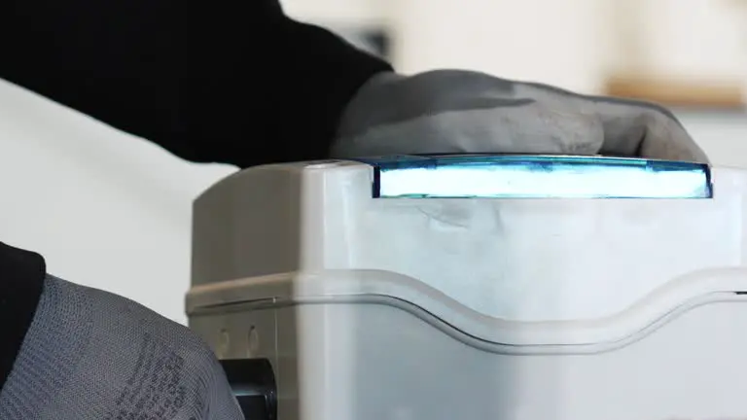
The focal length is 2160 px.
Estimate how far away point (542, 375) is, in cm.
95.3
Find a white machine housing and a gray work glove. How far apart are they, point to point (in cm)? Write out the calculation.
White machine housing: pixel (480, 308), depth ≈ 94.9 cm
Gray work glove: pixel (503, 122), depth ≈ 100.4 cm
Gap across the image ≈ 8.8 cm
Depth gap = 100.4 - 94.9 = 5.5 cm
Distance = √(gap across the image² + depth gap²) = √(8.8² + 5.5²) = 10.4 cm
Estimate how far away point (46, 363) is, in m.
0.896
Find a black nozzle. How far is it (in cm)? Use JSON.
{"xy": [254, 394], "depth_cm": 96.7}
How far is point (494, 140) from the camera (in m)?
1.006
